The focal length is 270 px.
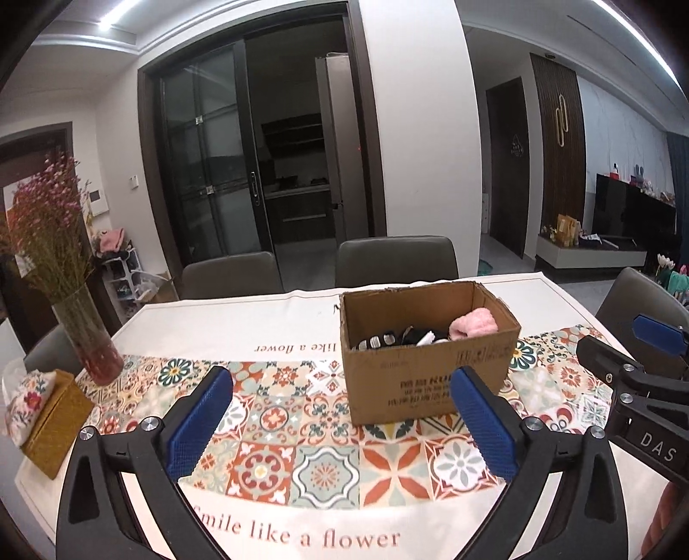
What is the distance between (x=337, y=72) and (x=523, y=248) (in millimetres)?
2610

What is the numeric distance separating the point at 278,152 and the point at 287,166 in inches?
9.78

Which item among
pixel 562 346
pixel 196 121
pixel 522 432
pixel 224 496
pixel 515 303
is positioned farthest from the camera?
pixel 196 121

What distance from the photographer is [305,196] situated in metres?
3.311

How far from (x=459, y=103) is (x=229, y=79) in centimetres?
138.7

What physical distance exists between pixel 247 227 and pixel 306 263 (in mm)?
1331

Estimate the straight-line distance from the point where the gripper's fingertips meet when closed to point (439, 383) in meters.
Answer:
0.239

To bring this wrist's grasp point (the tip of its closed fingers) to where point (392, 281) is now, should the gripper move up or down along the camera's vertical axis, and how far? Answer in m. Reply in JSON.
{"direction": "up", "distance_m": 0.071}

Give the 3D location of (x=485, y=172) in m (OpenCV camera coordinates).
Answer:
(2.017, -1.690, 3.037)

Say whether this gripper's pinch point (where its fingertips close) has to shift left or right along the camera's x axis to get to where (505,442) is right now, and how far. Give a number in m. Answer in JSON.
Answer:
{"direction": "right", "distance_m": 0.052}

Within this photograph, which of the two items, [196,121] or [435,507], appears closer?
[435,507]

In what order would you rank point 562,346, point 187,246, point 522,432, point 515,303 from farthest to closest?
point 187,246
point 515,303
point 562,346
point 522,432

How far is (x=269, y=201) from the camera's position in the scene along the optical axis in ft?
11.049

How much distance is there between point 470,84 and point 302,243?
2910 mm

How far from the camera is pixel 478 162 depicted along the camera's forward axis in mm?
1241

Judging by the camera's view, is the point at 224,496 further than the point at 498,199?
No

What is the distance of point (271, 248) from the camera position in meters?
1.683

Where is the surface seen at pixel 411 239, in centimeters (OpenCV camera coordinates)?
(21.5, -16.6, 78.5)

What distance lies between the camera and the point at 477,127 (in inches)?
44.82

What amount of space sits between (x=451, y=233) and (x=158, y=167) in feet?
6.683

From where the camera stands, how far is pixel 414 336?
0.397 meters

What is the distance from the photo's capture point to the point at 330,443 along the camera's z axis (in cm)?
34.3

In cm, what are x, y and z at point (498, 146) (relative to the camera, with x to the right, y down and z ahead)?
(206.1, -192.9, 264.8)

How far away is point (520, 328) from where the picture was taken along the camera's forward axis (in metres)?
0.281

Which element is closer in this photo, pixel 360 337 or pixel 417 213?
pixel 360 337

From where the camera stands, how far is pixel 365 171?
4.614ft

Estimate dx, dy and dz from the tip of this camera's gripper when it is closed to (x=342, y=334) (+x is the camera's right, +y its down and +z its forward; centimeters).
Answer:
(0.1, 1.5, 19.0)
